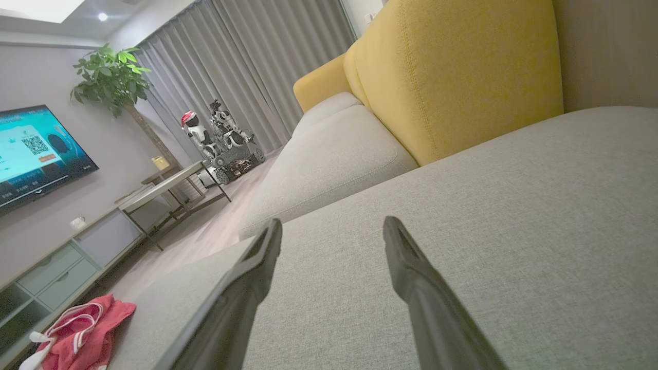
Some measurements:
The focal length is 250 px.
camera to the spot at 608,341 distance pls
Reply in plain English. That's 5.8 inches.
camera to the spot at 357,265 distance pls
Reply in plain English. That's 11.8 inches.
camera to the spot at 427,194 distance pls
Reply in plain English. That's 14.2 inches.
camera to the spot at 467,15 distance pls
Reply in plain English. That's 17.3 inches.
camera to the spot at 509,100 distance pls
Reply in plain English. That's 19.8 inches.
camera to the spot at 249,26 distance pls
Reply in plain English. That's 126.8 inches.
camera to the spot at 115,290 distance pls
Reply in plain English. I'd estimate 73.8 inches.
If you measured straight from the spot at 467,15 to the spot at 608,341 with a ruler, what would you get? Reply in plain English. About 20.6 inches.
